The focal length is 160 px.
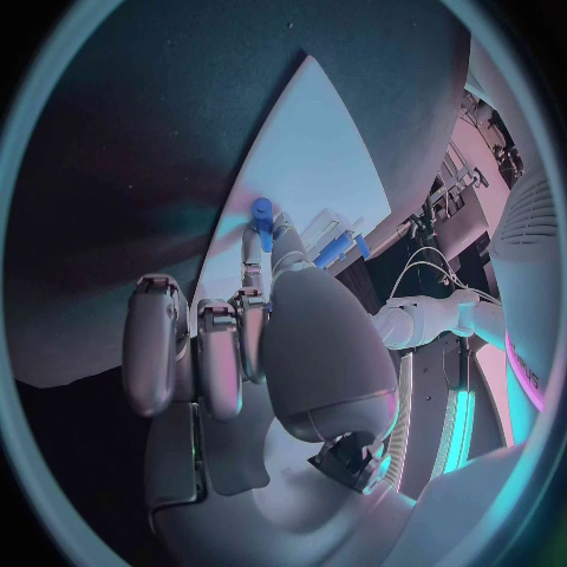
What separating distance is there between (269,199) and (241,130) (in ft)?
0.165

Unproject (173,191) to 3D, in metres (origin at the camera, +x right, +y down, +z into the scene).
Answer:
(-0.057, -0.040, 0.070)

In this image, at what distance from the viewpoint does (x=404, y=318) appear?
30.6 centimetres

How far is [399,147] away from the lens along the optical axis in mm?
123

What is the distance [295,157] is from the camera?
90 mm

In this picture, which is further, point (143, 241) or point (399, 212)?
point (399, 212)

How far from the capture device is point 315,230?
0.177m

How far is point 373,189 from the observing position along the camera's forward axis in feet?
0.583

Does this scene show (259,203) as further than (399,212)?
No

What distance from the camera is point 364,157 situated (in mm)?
117

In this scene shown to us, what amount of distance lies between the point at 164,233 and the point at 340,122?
129 millimetres

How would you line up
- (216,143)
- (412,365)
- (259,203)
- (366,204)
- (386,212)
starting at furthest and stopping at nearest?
(412,365) → (386,212) → (366,204) → (259,203) → (216,143)

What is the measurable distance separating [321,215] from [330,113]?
0.101 meters

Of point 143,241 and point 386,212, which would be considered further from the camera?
point 386,212

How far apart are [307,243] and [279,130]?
127 millimetres

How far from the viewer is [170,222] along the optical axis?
8.4 centimetres

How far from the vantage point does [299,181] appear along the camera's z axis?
0.110 meters

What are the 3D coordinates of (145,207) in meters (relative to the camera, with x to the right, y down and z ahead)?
(-0.073, -0.033, 0.066)

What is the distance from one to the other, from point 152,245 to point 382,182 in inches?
10.10

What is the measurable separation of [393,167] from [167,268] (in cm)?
26.9

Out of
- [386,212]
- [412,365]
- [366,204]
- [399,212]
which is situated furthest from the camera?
[412,365]

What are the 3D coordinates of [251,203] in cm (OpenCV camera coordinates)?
(-2.0, -4.5, 10.6)

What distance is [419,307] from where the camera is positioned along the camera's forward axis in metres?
0.322
